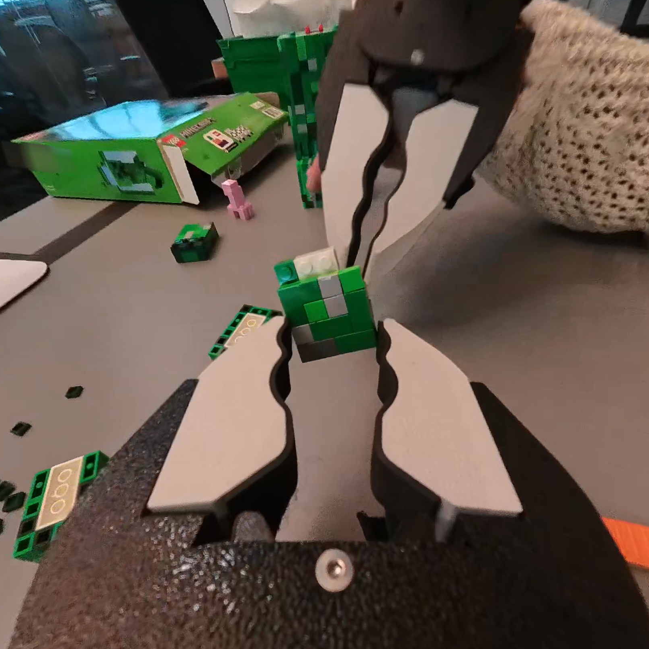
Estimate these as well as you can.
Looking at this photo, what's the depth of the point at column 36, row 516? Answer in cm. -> Roughly 15.0 centimeters
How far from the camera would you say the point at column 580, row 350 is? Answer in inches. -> Roughly 7.8 inches
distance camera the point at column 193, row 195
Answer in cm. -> Roughly 40.7 centimeters
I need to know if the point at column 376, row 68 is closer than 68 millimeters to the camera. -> Nope
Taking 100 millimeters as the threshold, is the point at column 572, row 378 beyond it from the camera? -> Yep
